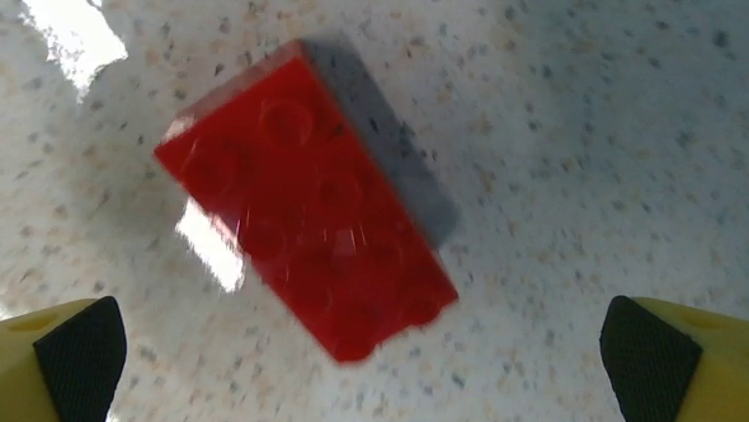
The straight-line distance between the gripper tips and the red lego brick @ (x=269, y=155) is 1.4 inches.
